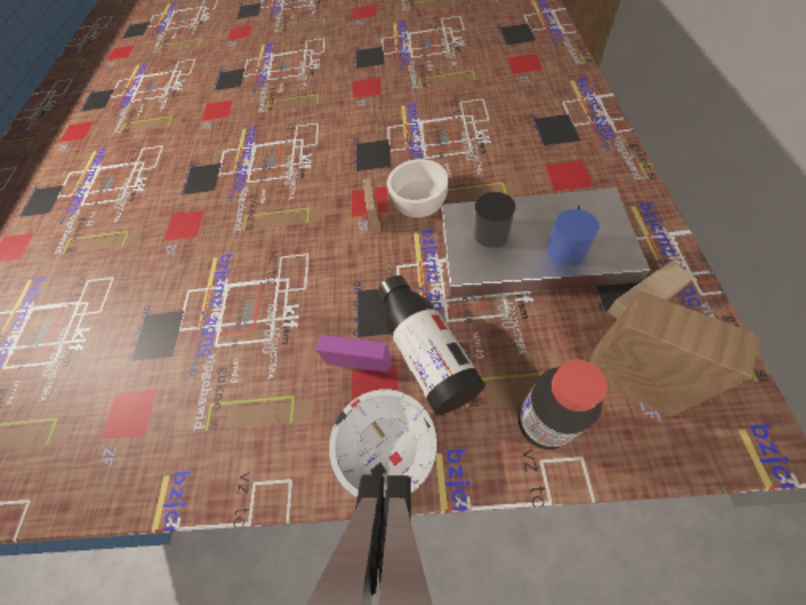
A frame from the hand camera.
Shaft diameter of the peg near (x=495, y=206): 39 millimeters
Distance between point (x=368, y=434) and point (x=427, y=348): 95 millimeters
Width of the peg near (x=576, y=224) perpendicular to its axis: 39 millimeters
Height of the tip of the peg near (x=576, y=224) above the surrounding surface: 37 millimeters
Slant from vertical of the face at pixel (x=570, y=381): 90 deg
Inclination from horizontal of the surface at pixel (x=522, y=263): 0 deg
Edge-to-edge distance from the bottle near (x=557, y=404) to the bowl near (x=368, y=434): 73 millimeters
